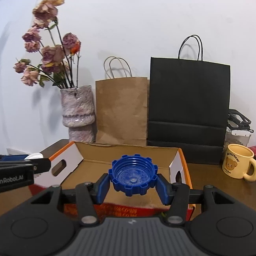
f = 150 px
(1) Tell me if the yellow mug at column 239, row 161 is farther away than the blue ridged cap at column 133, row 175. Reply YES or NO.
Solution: YES.
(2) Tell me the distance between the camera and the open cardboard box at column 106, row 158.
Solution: Around 44.6 centimeters.
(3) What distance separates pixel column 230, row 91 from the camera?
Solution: Around 44.4 centimeters.
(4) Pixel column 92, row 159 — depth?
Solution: Around 45.6 centimeters.
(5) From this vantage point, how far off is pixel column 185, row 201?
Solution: Around 6.8 centimeters.
